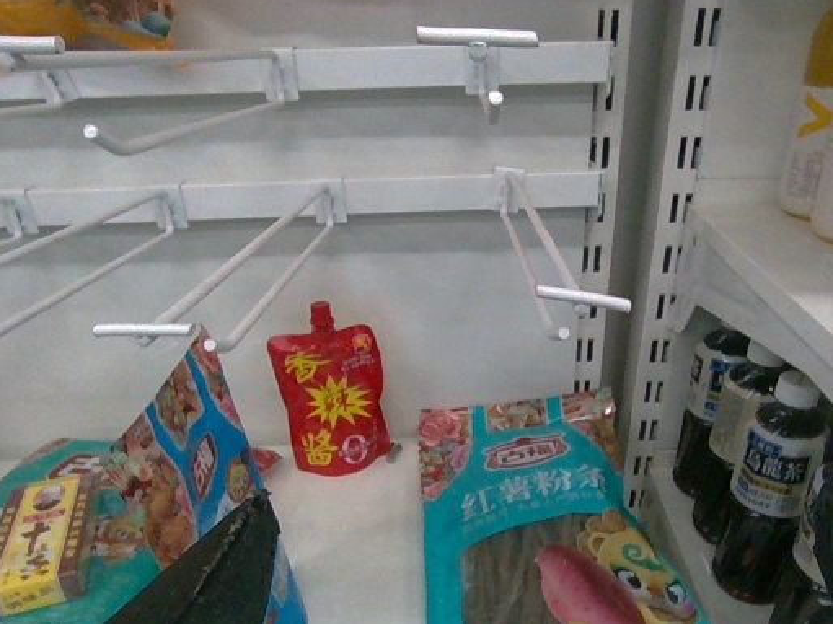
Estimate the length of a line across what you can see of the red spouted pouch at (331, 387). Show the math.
True span: about 9.1 cm
Edge pixels: (285, 399), (381, 375)
Span in the image = sqrt((381 - 285)^2 + (399 - 375)^2) = 99 px
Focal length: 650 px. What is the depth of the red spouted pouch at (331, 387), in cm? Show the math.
Distance from the camera = focal length * true span / span in the image = 650 * 9.1 / 99 = 59.7 cm
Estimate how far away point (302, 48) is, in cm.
49.5
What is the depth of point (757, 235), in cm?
50.7
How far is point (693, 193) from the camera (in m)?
0.588
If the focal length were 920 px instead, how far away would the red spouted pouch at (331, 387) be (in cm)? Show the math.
Distance from the camera = focal length * true span / span in the image = 920 * 9.1 / 99 = 84.6 cm
